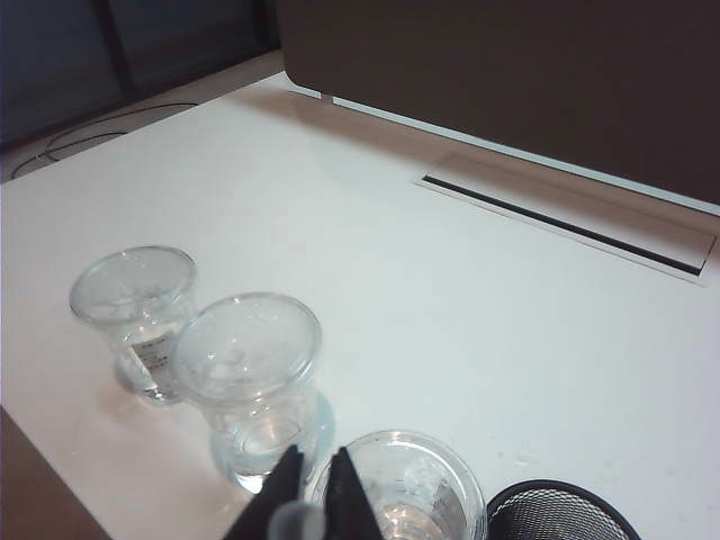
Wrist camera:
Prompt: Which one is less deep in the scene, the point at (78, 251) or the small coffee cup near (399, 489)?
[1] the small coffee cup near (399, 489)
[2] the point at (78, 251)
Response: [1] the small coffee cup near (399, 489)

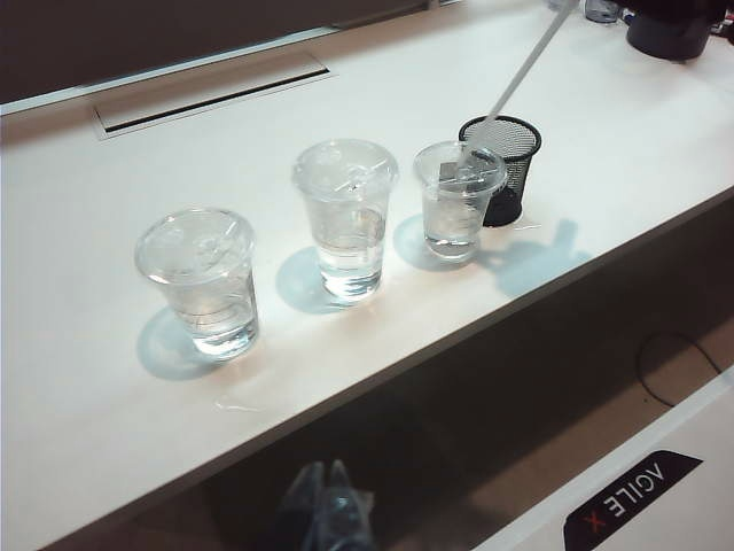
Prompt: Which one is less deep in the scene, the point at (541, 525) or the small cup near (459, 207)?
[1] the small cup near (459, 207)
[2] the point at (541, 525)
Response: [2] the point at (541, 525)

